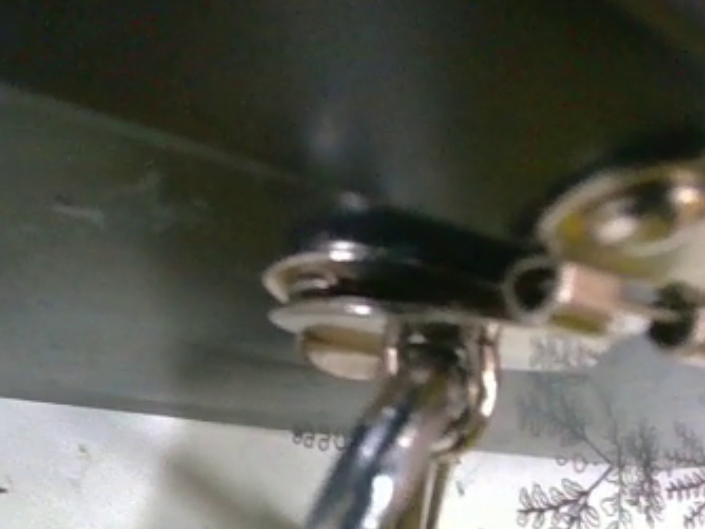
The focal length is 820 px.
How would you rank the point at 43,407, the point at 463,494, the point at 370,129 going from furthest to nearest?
the point at 463,494
the point at 43,407
the point at 370,129

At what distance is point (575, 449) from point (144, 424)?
0.071 metres

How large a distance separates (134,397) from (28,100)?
5.4 centimetres

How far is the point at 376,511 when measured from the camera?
0.066 m

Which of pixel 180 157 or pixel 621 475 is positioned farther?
pixel 621 475

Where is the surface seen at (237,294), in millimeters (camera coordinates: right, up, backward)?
(-9, -2, -67)

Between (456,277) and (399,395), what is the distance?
12 millimetres

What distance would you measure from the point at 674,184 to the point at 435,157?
1.5 centimetres

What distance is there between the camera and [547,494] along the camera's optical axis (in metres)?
0.135

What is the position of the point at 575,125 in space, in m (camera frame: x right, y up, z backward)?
(0.013, 0.008, -0.048)

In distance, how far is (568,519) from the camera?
0.447 ft

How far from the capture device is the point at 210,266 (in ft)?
0.206

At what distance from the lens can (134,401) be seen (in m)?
0.093

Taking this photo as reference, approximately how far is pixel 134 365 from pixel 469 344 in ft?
0.119

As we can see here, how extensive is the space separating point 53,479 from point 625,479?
10.2cm

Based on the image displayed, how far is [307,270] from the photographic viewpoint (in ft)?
0.198

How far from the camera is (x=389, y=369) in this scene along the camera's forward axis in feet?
0.218

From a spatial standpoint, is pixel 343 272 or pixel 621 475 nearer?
pixel 343 272

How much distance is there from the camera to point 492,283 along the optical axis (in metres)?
0.058

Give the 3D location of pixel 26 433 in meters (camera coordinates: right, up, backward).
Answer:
(-0.036, -0.019, -0.090)

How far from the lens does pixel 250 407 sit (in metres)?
0.098

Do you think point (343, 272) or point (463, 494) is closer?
point (343, 272)

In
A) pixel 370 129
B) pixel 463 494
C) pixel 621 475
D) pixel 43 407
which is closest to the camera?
pixel 370 129
